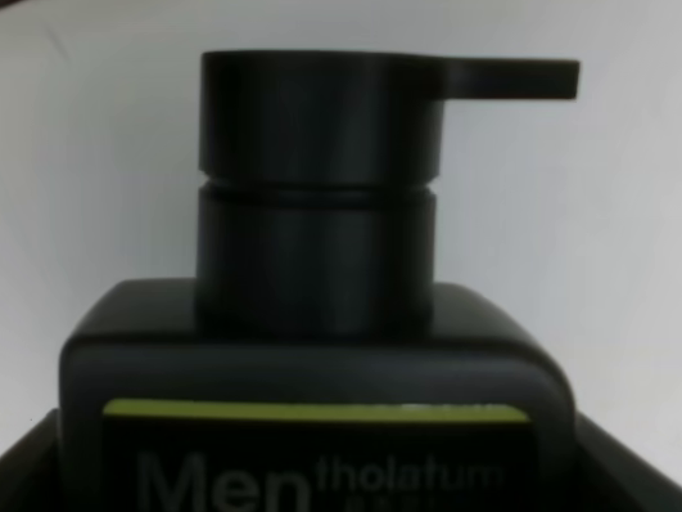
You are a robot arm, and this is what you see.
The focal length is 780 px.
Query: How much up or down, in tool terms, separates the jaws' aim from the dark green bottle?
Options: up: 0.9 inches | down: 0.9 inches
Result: up: 0.9 inches
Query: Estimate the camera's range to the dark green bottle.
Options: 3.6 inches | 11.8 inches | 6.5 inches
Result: 3.6 inches
